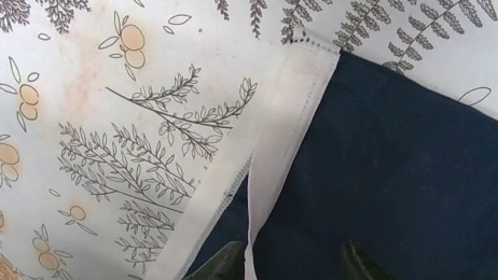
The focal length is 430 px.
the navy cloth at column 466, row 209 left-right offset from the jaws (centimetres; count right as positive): 6.1
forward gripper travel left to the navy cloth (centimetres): 1.1
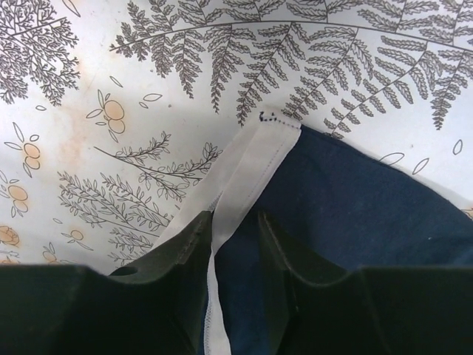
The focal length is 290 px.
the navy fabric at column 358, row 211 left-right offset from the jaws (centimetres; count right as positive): 5.7
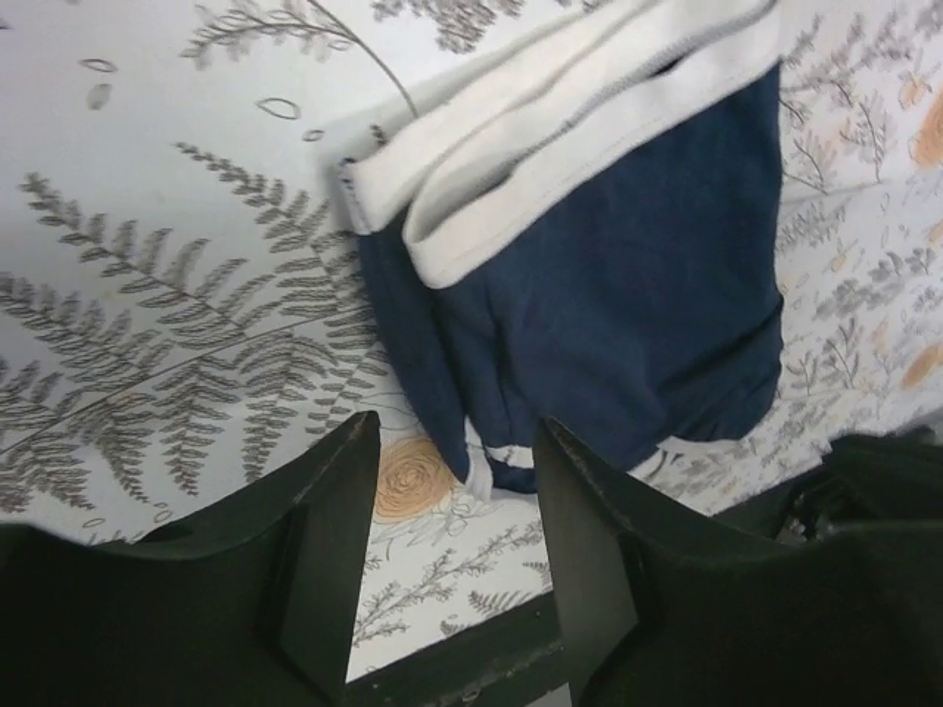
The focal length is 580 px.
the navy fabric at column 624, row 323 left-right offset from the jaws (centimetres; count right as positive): 5.8
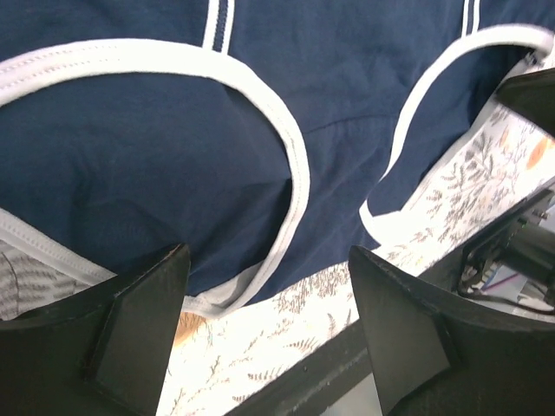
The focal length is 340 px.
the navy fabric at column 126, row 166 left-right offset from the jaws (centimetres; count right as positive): -4.6
